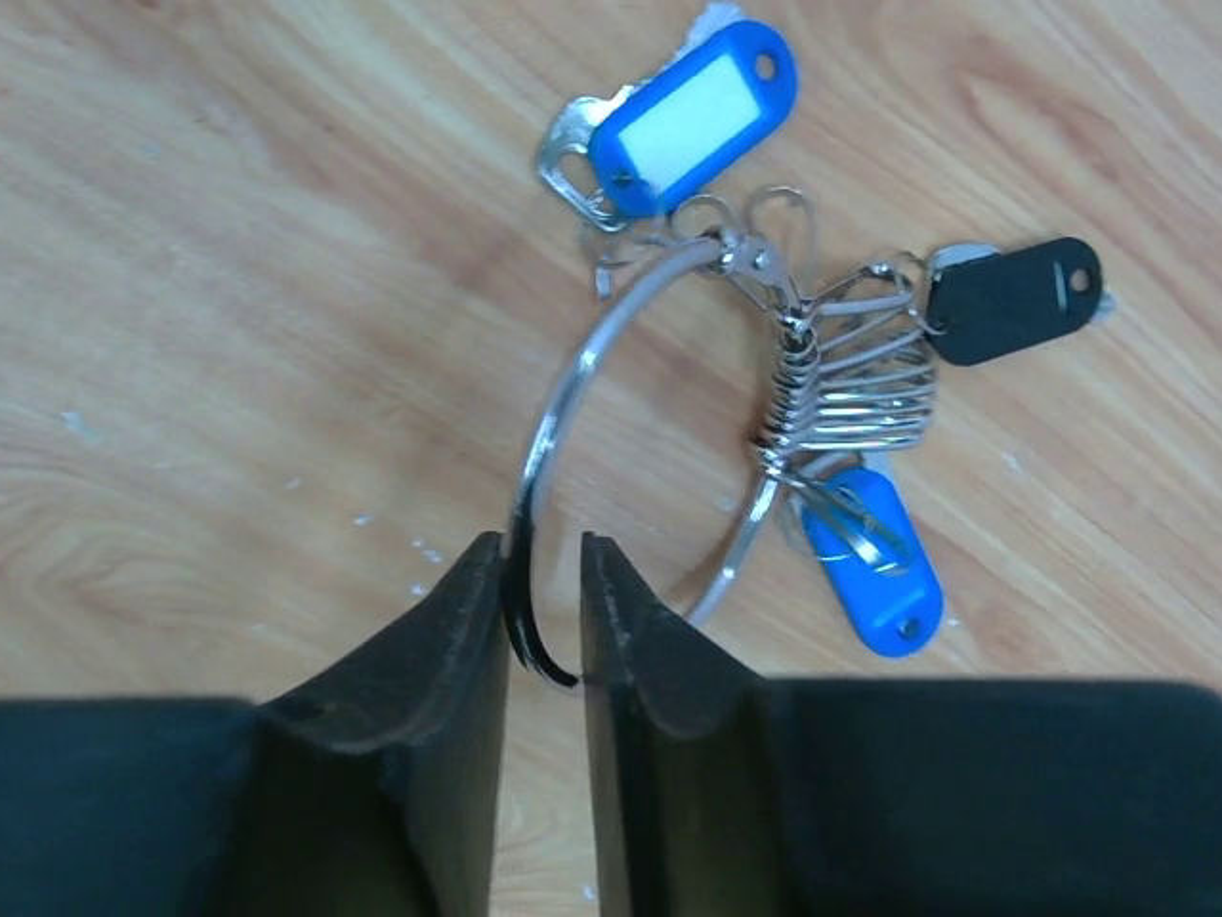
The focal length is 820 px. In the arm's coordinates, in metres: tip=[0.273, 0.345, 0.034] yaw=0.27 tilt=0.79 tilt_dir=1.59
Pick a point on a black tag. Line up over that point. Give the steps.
Black tag: pixel (1011, 300)
Where the gripper would land: (499, 533)
Gap right in the picture: about 0.112 m
Gap up in the picture: about 0.046 m
Picture right, in the arm's axes = (cos(yaw), sin(yaw)) = (cos(0.27), sin(0.27)) = (0.964, 0.267)
Picture up, in the arm's axes = (-sin(yaw), cos(yaw)) = (-0.267, 0.964)
Move = gap right * picture right + gap up * picture up = 0.112 * (0.964, 0.267) + 0.046 * (-0.267, 0.964) = (0.096, 0.074) m
Goal = tip + move = (0.273, 0.345) + (0.096, 0.074) = (0.369, 0.419) m
Length of the move = sqrt(0.096^2 + 0.074^2) = 0.121 m
Lined up before moving (within 0.02 m)? 0.121 >= 0.02, so no
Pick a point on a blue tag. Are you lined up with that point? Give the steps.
Blue tag: pixel (711, 106)
Where the gripper would land: (499, 533)
Gap right in the picture: about 0.039 m
Gap up in the picture: about 0.081 m
Picture right, in the arm's axes = (cos(yaw), sin(yaw)) = (cos(0.27), sin(0.27)) = (0.964, 0.267)
Picture up, in the arm's axes = (-sin(yaw), cos(yaw)) = (-0.267, 0.964)
Move = gap right * picture right + gap up * picture up = 0.039 * (0.964, 0.267) + 0.081 * (-0.267, 0.964) = (0.016, 0.088) m
Goal = tip + move = (0.273, 0.345) + (0.016, 0.088) = (0.289, 0.433) m
Length of the move = sqrt(0.016^2 + 0.088^2) = 0.089 m
Lined up (within 0.02 m)? 0.089 >= 0.02, so no
